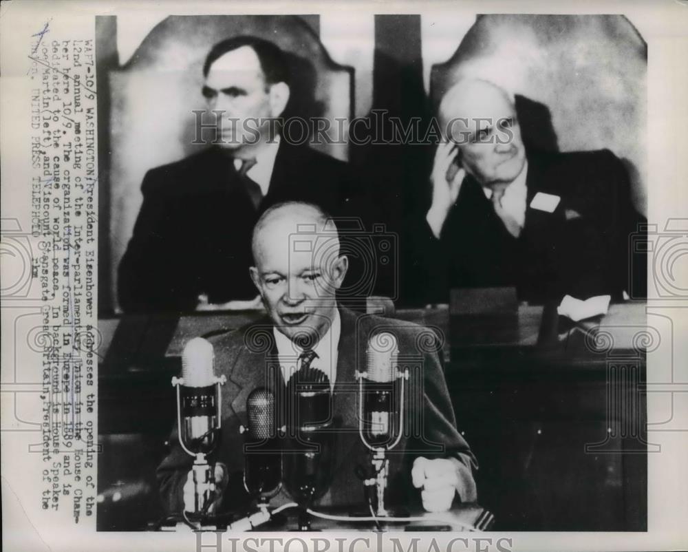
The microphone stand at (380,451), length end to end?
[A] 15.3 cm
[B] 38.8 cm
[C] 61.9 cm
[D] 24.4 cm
[D]
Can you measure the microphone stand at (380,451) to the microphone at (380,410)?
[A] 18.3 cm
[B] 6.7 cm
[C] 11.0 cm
[B]
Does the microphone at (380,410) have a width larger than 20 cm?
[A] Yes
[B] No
[B]
